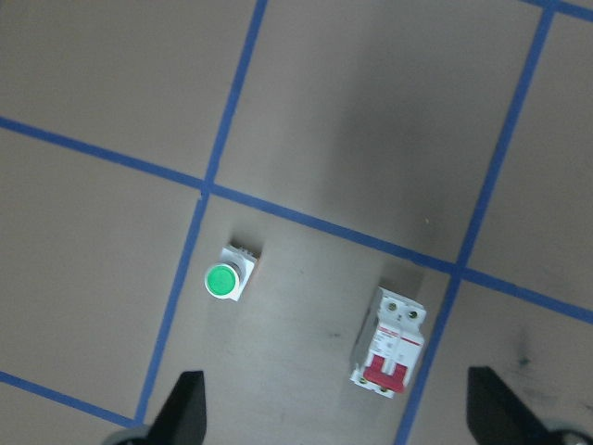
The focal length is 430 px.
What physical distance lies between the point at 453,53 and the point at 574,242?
19.5 cm

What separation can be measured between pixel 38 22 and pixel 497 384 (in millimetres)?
472

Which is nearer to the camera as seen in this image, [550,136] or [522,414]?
[522,414]

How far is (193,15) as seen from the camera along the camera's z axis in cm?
38.8

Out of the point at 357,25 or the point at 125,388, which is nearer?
the point at 357,25

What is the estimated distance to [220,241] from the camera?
39.5 cm

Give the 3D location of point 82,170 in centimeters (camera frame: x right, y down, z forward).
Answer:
(-20.7, -4.7, 40.2)

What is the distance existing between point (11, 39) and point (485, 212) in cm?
46.7

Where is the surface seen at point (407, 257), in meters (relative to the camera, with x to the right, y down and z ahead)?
(0.094, 0.033, 0.383)

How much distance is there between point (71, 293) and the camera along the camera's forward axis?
409 millimetres

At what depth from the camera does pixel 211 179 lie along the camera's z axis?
15.48 inches

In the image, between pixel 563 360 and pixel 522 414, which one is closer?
pixel 522 414

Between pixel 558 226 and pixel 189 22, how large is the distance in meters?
0.37

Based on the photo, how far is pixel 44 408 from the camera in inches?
16.42

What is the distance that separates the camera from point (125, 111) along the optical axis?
397 mm

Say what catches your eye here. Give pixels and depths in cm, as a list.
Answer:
- white circuit breaker (389, 343): 31.9 cm
- button (224, 279): 33.4 cm

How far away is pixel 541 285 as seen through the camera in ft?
1.23

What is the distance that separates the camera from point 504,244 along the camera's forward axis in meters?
0.38
